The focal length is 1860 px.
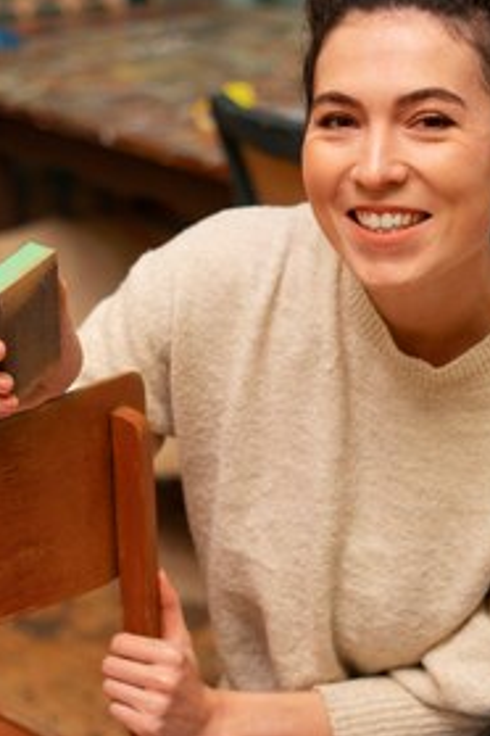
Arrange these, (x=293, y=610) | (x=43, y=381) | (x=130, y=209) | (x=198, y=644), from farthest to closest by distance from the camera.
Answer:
1. (x=130, y=209)
2. (x=198, y=644)
3. (x=293, y=610)
4. (x=43, y=381)

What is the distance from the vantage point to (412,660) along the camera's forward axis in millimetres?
1370

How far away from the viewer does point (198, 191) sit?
8.54 ft

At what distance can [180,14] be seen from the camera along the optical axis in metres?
3.62

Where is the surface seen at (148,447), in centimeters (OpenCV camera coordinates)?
(-6, 5, 119)

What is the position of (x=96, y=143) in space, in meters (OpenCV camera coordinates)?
(-0.22, -0.33, 2.82)

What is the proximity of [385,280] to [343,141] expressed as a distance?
0.09m

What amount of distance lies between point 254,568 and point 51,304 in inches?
12.6

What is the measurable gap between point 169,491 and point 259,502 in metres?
1.54

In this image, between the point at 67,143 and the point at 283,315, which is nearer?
the point at 283,315

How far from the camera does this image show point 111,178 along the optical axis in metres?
2.80

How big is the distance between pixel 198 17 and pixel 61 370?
246cm

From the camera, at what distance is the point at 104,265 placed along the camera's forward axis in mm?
2763

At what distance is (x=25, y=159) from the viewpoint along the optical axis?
318 cm

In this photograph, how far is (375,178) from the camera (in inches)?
46.8

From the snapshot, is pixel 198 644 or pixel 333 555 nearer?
pixel 333 555

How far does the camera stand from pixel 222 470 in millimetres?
1372

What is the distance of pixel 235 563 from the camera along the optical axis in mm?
1383

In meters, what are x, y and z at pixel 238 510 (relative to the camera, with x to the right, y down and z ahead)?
(0.00, 0.10, 1.37)

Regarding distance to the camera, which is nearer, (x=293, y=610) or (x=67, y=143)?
(x=293, y=610)

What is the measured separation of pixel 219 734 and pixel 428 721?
0.16 meters

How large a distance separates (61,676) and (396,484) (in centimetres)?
131

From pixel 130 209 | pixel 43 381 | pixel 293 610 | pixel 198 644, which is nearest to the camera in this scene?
pixel 43 381
